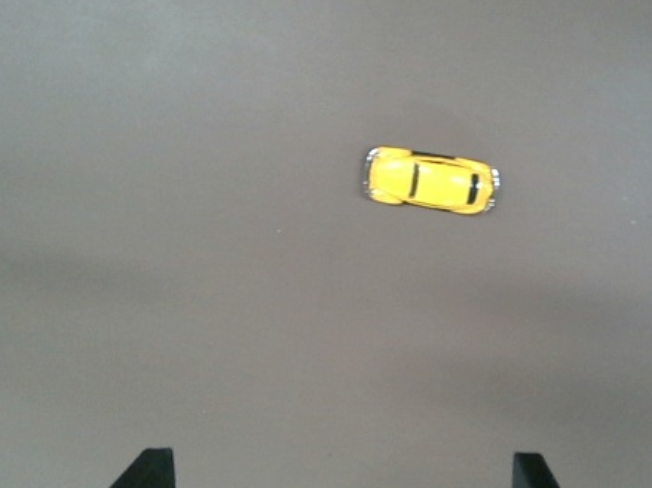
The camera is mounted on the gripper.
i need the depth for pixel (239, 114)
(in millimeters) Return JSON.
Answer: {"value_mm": 511}
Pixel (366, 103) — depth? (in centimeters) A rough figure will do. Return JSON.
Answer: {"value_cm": 50}
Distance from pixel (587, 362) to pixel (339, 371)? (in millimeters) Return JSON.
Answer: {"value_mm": 235}
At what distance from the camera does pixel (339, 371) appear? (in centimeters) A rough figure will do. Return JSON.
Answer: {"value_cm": 55}
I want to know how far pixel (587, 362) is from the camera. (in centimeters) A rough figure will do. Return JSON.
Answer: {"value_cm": 52}
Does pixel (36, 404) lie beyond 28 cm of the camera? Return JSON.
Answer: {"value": true}
